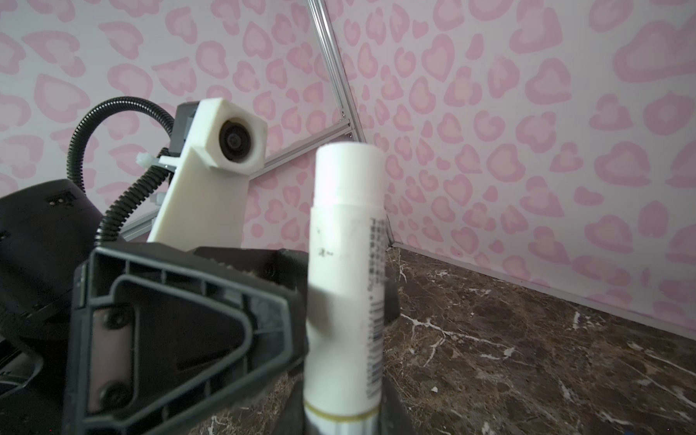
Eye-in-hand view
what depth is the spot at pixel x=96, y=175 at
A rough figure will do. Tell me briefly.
Approximately 50 cm.

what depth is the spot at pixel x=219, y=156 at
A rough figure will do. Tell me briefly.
Approximately 13 cm.

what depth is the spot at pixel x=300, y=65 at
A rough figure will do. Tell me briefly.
Approximately 71 cm.

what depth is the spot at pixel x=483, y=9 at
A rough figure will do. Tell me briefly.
Approximately 45 cm.

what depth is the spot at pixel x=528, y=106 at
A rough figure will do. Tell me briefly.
Approximately 45 cm.

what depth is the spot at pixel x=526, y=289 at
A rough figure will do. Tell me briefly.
Approximately 55 cm.

